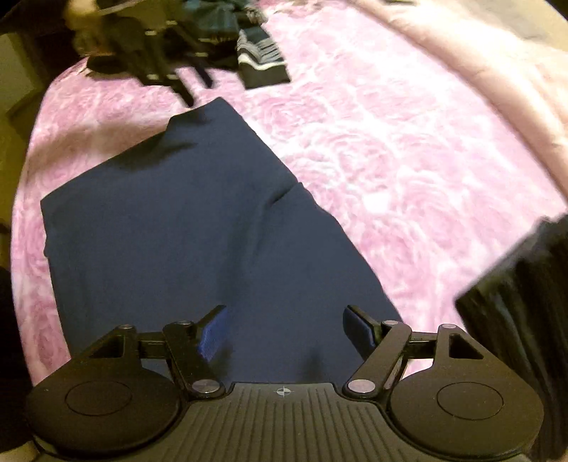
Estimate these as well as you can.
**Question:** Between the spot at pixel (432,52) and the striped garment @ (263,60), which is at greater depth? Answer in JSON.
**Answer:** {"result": "spot at pixel (432,52)"}

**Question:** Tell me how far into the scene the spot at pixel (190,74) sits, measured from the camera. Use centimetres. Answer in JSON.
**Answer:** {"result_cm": 40.6}

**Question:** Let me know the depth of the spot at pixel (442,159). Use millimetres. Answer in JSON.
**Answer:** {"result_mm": 369}

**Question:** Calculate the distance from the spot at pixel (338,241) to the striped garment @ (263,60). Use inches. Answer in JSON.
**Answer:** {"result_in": 15.9}

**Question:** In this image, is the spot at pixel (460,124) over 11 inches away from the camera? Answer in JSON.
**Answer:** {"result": true}

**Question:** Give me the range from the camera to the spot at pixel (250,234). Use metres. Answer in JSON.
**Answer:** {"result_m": 0.275}

